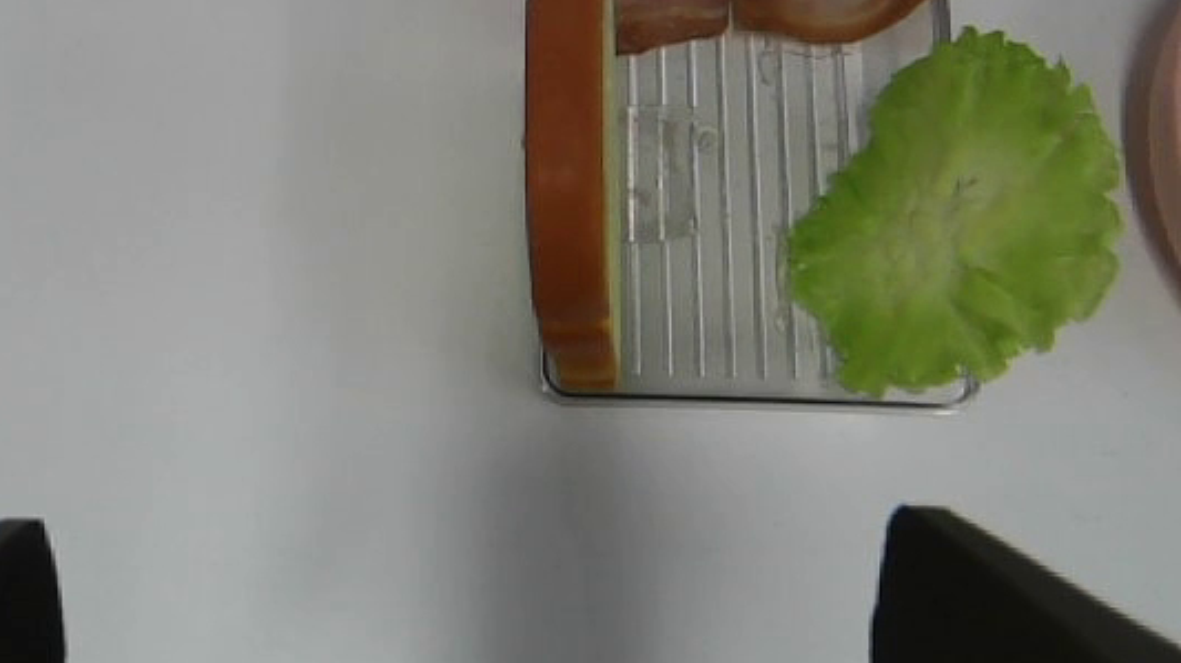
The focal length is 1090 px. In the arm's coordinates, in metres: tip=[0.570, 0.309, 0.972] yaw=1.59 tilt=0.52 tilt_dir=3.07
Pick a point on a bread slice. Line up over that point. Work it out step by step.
Bread slice: pixel (572, 107)
Spot straight below the gripper: (411, 511)
Offset right in the picture ≈ 0.032 m
Offset up in the picture ≈ 0.097 m
Picture right, in the arm's axes = (cos(yaw), sin(yaw)) = (cos(1.59), sin(1.59)) = (-0.019, 1.000)
Picture up, in the arm's axes = (-sin(yaw), cos(yaw)) = (-1.000, -0.019)
Move = offset right × picture right + offset up × picture up = 0.032 × (-0.019, 1.000) + 0.097 × (-1.000, -0.019) = (-0.098, 0.030) m
Target = tip + move = (0.570, 0.309) + (-0.098, 0.030) = (0.472, 0.339) m
Distance to move = √((-0.098)² + 0.030²) = 0.102 m
Already lined up (within 0.02 m)? 0.102 ≥ 0.02, so no
